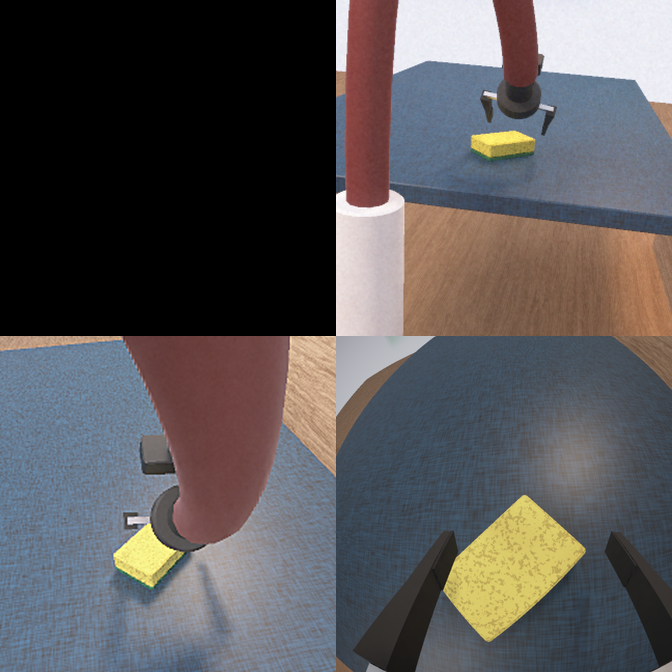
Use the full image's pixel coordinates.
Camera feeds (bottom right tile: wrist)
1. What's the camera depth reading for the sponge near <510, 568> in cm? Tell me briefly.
11.7 centimetres.
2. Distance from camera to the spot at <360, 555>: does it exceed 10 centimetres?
Yes.
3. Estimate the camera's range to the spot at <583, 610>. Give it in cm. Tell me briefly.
Somewhere near 11.9 centimetres.
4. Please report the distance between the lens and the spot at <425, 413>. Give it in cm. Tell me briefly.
26.1 centimetres, roughly.
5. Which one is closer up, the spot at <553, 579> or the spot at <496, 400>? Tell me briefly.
The spot at <553, 579> sits closer.
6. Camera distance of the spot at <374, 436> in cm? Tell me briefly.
I'd estimate 27.9 centimetres.
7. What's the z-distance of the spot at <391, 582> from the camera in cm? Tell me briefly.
Close to 16.0 centimetres.
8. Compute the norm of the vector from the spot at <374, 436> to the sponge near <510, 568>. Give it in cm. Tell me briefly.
Straight line: 35.7 centimetres.
